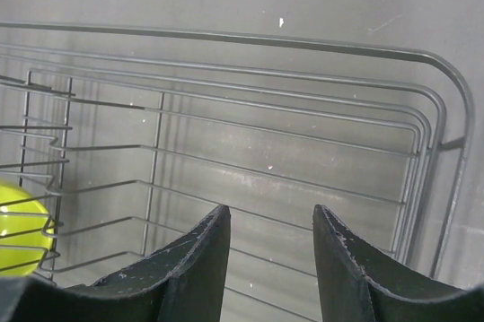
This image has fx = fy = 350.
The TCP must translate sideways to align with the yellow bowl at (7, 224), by 0.229 meters to the left.
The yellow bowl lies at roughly 0.297 meters from the camera.
